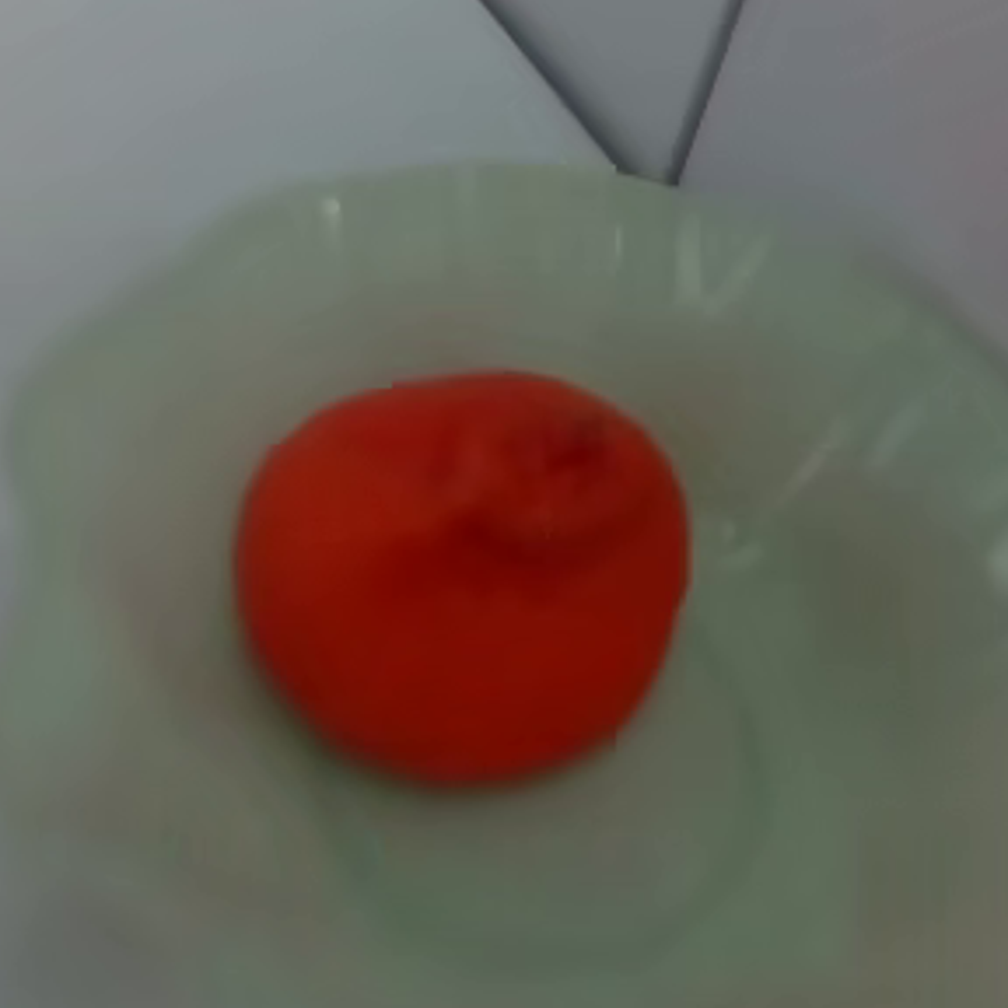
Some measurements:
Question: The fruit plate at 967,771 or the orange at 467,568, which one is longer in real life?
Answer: The fruit plate

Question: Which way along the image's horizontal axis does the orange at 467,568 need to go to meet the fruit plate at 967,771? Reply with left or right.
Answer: Right

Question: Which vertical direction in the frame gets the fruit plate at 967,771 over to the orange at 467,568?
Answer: Up

